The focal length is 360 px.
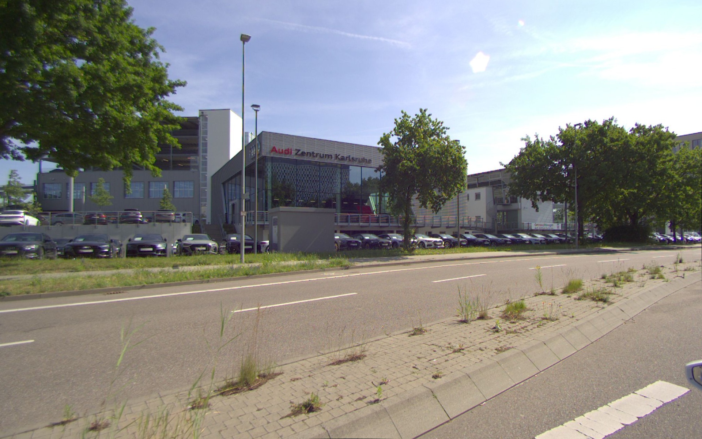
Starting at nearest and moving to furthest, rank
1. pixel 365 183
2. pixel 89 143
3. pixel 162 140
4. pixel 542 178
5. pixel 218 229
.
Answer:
pixel 162 140 < pixel 89 143 < pixel 542 178 < pixel 218 229 < pixel 365 183

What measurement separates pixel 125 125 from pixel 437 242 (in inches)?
856

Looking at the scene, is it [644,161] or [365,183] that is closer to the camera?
[644,161]

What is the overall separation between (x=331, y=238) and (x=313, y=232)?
131cm

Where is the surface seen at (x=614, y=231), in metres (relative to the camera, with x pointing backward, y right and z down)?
(-41.15, 29.77, 1.01)

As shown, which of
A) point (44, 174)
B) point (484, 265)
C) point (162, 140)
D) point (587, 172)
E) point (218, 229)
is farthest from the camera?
point (44, 174)

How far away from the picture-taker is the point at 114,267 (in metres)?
14.1

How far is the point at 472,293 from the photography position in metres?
7.93

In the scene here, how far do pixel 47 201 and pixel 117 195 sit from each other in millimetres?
14569

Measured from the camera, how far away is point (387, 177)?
21.6m

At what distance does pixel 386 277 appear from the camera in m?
11.3

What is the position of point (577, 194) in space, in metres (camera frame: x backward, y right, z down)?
(-31.02, 19.25, -2.33)

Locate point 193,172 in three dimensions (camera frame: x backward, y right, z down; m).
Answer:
(-67.91, -30.29, -8.95)

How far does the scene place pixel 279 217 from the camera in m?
21.5

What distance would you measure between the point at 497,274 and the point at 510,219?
168 feet

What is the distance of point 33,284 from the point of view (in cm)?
959

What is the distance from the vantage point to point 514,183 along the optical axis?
32.9 m

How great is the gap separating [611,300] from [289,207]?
1778 centimetres

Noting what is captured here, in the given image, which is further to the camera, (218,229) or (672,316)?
(218,229)

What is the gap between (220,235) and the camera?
38686 mm

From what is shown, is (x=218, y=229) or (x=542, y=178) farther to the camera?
(x=218, y=229)

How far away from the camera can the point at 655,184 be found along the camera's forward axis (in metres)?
35.6

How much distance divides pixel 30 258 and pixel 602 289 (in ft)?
63.6
